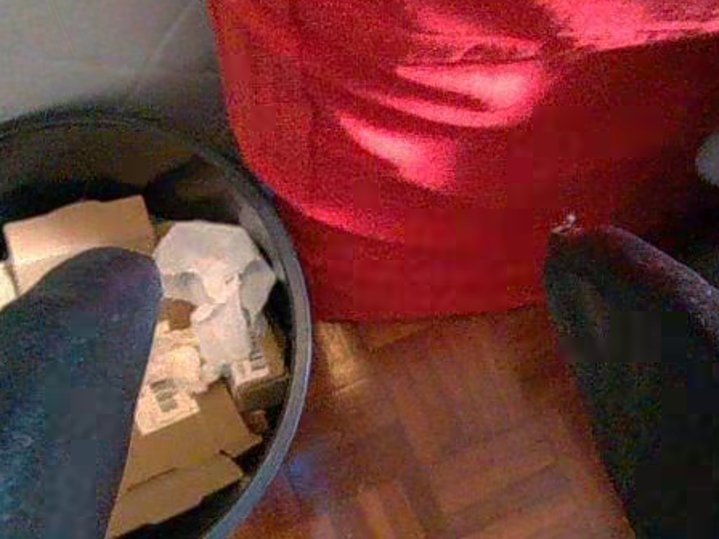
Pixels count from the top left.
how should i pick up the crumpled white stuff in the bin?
pinch it lightly from above
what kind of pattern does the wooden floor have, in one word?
parquet
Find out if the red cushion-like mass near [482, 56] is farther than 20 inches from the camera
Nope.
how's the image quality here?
it's pretty grainy and a bit blurry, with dim, uneven light.
